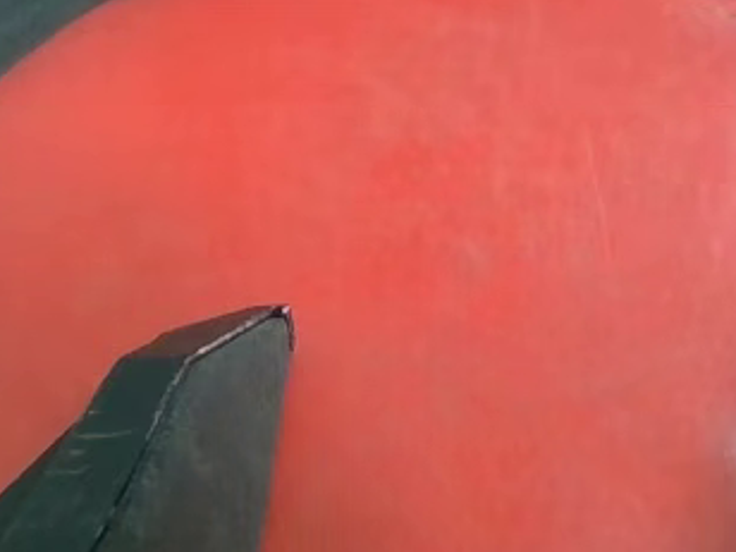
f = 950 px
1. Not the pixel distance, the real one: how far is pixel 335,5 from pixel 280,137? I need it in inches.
1.0 in
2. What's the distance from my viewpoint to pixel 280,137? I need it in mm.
128 mm
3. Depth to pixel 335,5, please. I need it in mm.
141 mm
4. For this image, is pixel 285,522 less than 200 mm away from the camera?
Yes
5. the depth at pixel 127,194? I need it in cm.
12.0 cm
